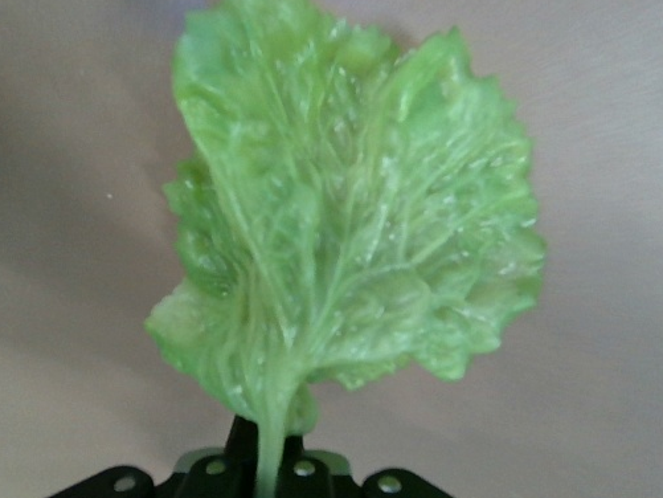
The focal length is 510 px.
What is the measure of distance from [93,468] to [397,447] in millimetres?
118

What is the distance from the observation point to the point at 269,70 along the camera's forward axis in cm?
12.7

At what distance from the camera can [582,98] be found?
0.13 metres

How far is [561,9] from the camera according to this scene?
12.6 cm

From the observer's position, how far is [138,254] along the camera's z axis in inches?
6.20

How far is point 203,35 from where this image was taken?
12.7 cm

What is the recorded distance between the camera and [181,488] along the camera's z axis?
107 mm

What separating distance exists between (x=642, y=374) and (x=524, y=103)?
95 millimetres

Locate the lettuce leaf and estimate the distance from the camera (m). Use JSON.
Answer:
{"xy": [344, 244], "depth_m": 0.131}

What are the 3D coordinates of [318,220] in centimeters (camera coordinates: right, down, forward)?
(-0.3, -0.7, 12.9)

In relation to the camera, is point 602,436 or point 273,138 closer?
point 273,138

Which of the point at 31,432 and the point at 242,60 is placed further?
the point at 31,432

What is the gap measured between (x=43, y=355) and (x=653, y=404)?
0.673 feet

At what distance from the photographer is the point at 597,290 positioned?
0.505 feet

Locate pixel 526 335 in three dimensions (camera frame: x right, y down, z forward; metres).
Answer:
(0.060, 0.027, 0.161)

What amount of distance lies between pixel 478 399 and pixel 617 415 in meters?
0.04

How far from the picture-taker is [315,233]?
0.423ft

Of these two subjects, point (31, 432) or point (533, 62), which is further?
point (31, 432)
